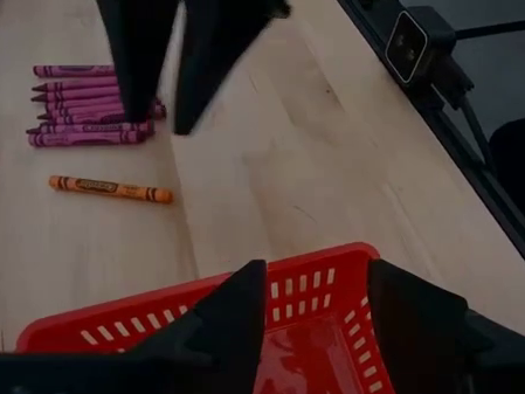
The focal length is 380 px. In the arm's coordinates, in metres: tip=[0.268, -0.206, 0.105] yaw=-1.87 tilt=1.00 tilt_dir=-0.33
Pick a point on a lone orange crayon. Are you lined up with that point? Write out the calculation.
Lone orange crayon: pixel (111, 188)
Where the gripper would land if lowered straight down: (299, 376)
Offset right in the image ≈ -0.126 m
Offset up in the image ≈ 0.116 m
Image right, in the arm's axes = (cos(yaw), sin(yaw)) = (cos(-1.87), sin(-1.87)) = (-0.295, -0.956)
Image up, in the arm's axes = (-sin(yaw), cos(yaw)) = (0.956, -0.295)
Move = offset right × image right + offset up × image up = -0.126 × (-0.295, -0.956) + 0.116 × (0.956, -0.295) = (0.148, 0.086) m
Target = tip + move = (0.268, -0.206) + (0.148, 0.086) = (0.416, -0.120) m
Distance to move = √(0.148² + 0.086²) = 0.171 m
Lined up (within 0.02 m)? 0.171 ≥ 0.02, so no
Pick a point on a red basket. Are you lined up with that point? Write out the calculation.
Red basket: pixel (298, 291)
Where the gripper would land if lowered straight down: (299, 376)
Offset right in the image ≈ -0.002 m
Offset up in the image ≈ 0.033 m
Image right, in the arm's axes = (cos(yaw), sin(yaw)) = (cos(-1.87), sin(-1.87)) = (-0.295, -0.956)
Image up, in the arm's axes = (-sin(yaw), cos(yaw)) = (0.956, -0.295)
Move = offset right × image right + offset up × image up = -0.002 × (-0.295, -0.956) + 0.033 × (0.956, -0.295) = (0.032, -0.008) m
Target = tip + move = (0.268, -0.206) + (0.032, -0.008) = (0.300, -0.214) m
Distance to move = √(0.032² + (-0.008)²) = 0.033 m
Lined up (within 0.02 m)? 0.033 ≥ 0.02, so no
